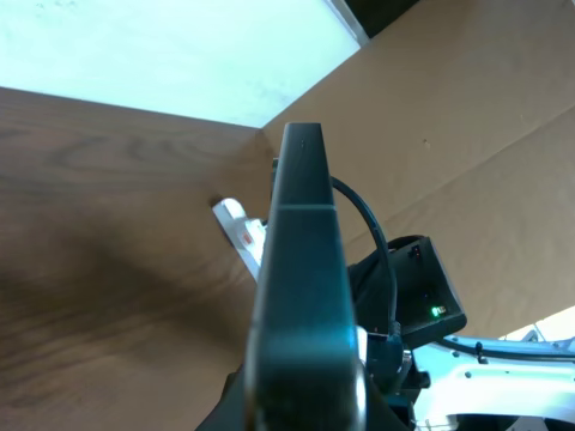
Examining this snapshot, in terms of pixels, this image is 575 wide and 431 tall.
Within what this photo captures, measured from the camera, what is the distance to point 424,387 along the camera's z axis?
0.284 metres

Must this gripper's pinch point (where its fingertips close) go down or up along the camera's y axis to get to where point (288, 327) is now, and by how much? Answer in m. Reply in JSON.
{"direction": "up", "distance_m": 0.017}

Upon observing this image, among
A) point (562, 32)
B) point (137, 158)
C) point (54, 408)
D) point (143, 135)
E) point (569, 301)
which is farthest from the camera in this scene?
point (569, 301)

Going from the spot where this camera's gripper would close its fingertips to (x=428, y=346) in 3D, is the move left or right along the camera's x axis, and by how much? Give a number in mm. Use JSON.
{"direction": "right", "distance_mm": 107}

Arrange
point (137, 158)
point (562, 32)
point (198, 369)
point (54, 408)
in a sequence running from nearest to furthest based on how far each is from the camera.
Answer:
1. point (54, 408)
2. point (198, 369)
3. point (137, 158)
4. point (562, 32)

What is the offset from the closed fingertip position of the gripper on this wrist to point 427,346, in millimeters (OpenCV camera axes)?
(106, 72, 210)

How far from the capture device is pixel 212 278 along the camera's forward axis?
2.032 ft

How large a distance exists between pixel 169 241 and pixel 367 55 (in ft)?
2.339

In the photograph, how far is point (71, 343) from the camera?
1.299 feet

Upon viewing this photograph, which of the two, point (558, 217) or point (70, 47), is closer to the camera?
point (70, 47)

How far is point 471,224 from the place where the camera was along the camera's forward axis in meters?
0.928

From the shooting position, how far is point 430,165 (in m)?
0.953

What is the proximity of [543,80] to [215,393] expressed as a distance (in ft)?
2.960

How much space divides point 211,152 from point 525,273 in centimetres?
77.7

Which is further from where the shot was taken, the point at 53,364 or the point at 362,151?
the point at 362,151

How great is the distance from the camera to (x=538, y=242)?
0.866m

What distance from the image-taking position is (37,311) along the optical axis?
15.25 inches

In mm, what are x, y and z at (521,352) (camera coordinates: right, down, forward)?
(198, 116, 314)

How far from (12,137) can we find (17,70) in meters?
0.087

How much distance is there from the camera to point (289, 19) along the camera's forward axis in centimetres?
70.9

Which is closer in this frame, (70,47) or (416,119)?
(70,47)

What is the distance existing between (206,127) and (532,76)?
738 mm

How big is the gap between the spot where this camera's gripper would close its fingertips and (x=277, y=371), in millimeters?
43

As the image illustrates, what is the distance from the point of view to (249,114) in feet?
3.326

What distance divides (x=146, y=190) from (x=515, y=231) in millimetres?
808

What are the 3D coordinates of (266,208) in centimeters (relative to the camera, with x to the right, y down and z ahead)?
(-4.7, -1.5, 90.6)

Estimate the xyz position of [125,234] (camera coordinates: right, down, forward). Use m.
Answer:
(-0.213, 0.025, 0.529)
